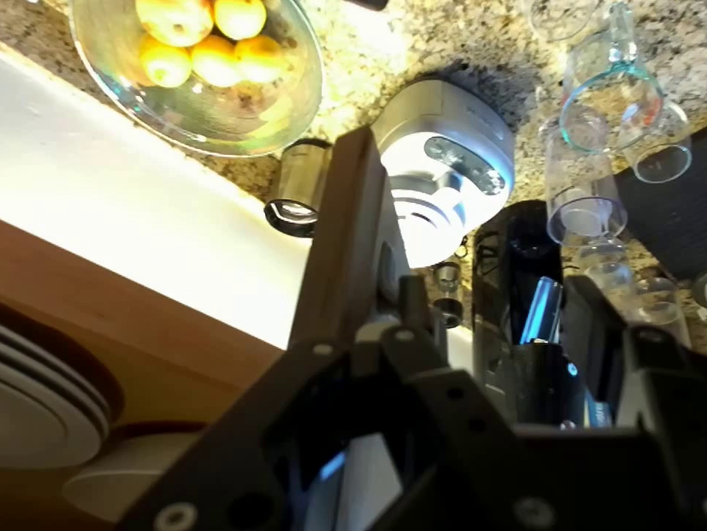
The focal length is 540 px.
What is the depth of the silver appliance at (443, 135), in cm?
73.8
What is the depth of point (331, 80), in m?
0.766
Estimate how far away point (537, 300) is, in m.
0.844
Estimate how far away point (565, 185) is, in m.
0.731
